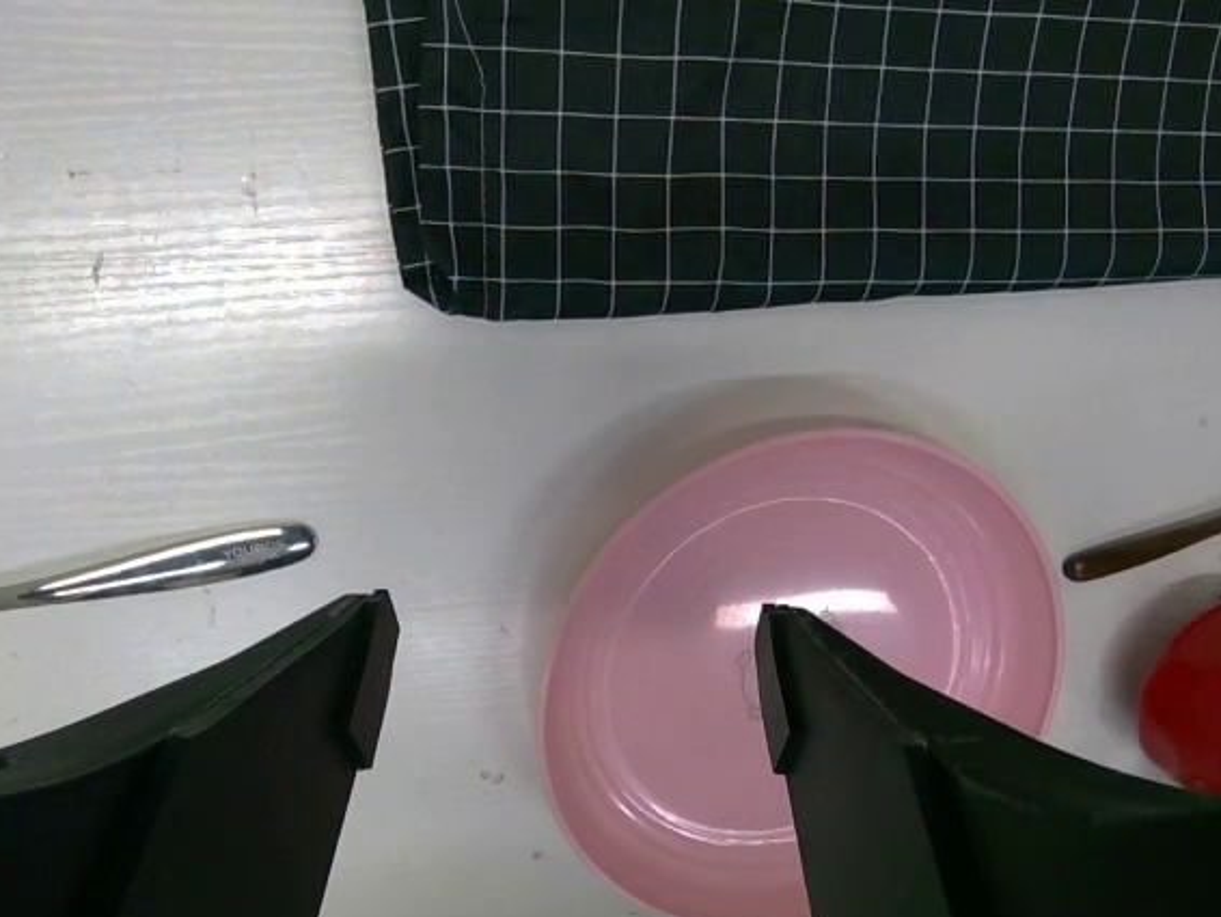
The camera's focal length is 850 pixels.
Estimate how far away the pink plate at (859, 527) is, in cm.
30.2
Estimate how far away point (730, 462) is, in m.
0.275
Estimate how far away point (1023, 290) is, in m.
0.291
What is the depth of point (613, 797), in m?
0.318
